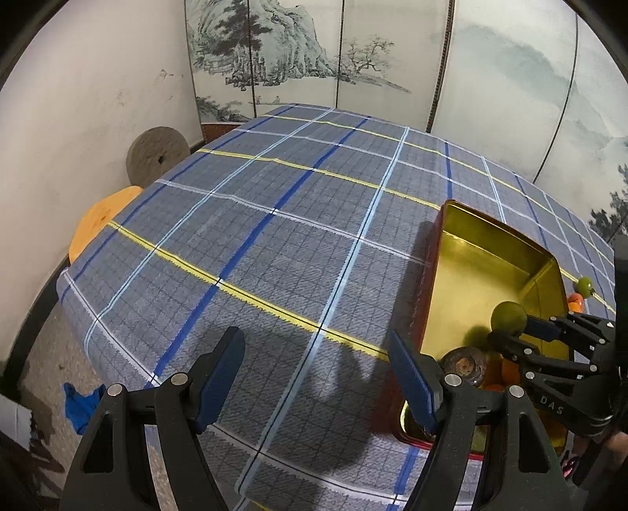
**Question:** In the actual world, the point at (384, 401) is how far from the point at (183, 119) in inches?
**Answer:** The distance is about 71.6 in.

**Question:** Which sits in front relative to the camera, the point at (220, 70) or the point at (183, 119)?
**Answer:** The point at (220, 70) is closer to the camera.

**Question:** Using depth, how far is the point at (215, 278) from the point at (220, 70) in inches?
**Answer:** Just about 58.4 in.

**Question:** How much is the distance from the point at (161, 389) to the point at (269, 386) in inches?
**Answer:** approx 4.3 in

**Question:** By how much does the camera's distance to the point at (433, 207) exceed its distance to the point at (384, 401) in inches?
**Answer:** Around 5.6 in deeper.

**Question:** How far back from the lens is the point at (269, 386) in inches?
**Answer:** About 6.3 in.

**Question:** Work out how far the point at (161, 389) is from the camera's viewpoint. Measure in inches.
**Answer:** I'd say 2.4 in.

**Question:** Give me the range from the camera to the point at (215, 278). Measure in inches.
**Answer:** That's 8.5 in.

